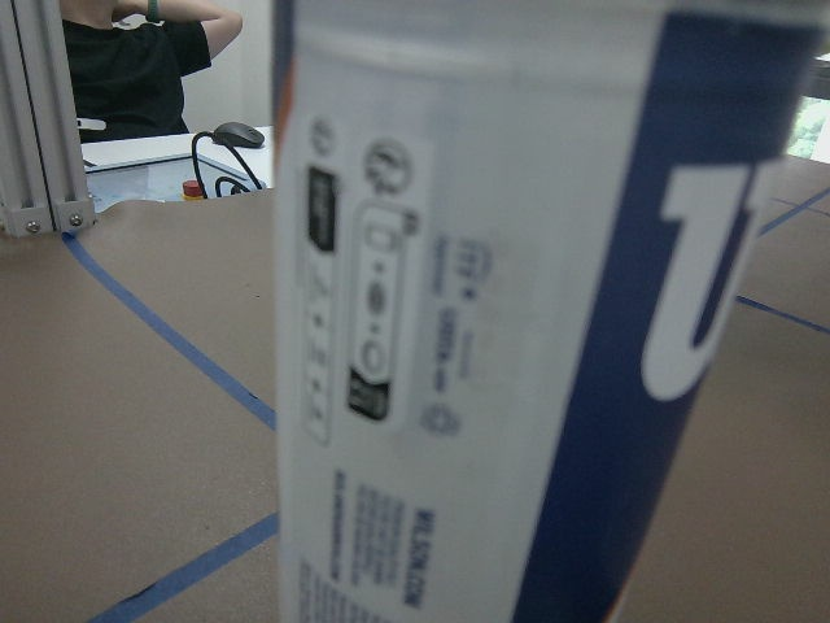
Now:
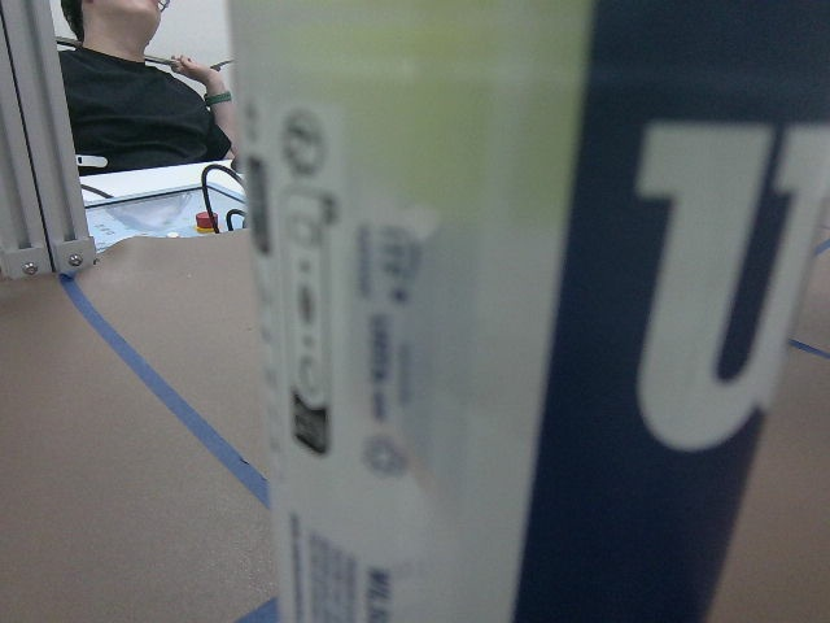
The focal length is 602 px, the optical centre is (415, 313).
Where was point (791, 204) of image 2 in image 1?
moved
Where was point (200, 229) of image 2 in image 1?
[187, 196]
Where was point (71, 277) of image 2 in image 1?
[73, 235]
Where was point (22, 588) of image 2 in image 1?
[61, 498]
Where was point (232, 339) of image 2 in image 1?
[233, 293]
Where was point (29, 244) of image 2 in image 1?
[31, 204]
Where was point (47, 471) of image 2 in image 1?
[71, 404]
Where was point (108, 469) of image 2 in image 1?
[128, 402]
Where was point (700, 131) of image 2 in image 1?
moved
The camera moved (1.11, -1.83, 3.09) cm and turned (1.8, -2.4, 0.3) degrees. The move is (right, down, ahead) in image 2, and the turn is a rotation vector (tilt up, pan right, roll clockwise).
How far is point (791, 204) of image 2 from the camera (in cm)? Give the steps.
In image 1: it moved, so can't triangulate
Depth: about 7.2 cm
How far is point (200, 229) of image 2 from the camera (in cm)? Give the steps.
In image 1: (187, 196)
Lens distortion: small
Corrected for the turn = (187, 196) rotated by (-1.8, 2.4, -0.3) degrees = (216, 218)
Parallax in x = 216 - 200 = 16 px
Pixels from centre = 216 - 415 = -199 px
Depth = (focal length * move right - pixels from centre * move ahead) / parallax = (602 * 1.11 - (-199) * 3.09) / 16 = (668.22 - (-614.91)) / 16 = 1283.13 / 16 = 80.2 cm
